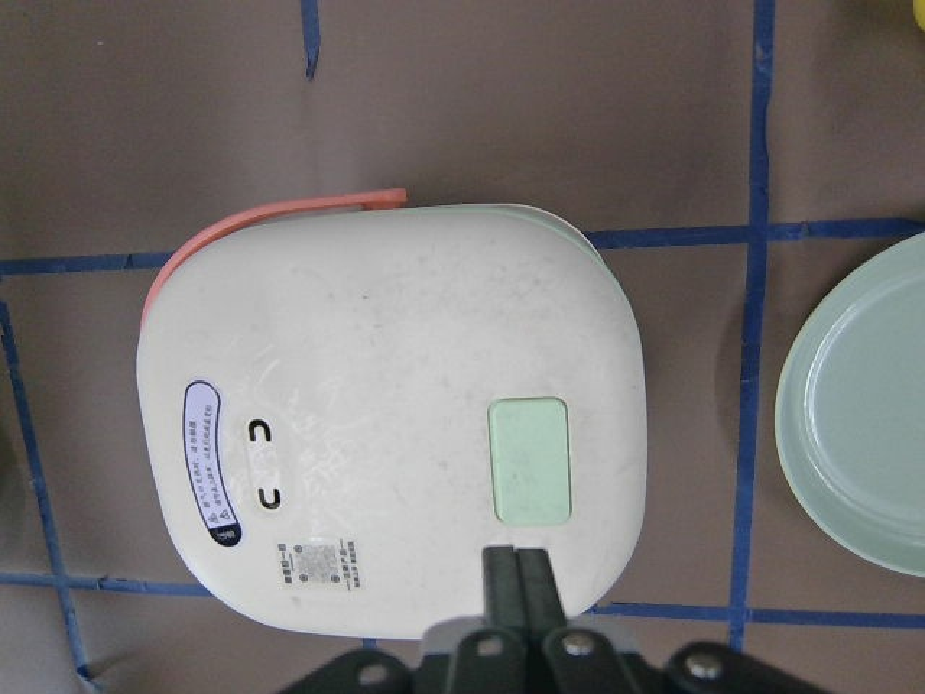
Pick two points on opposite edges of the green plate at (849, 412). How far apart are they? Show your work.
Real size ≈ 15.7 cm
Edges: (849, 276), (849, 548)
Size in the image = 548 - 276 = 272 px
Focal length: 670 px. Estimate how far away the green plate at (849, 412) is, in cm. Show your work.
Depth = focal length · real size / size in the image = 670 · 15.7 / 272 = 38.7 cm
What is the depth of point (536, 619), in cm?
12.5
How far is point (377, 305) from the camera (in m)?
0.217
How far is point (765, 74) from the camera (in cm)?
34.7
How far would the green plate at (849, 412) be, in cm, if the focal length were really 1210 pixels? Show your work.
Depth = focal length · real size / size in the image = 1210 · 15.7 / 272 = 69.8 cm
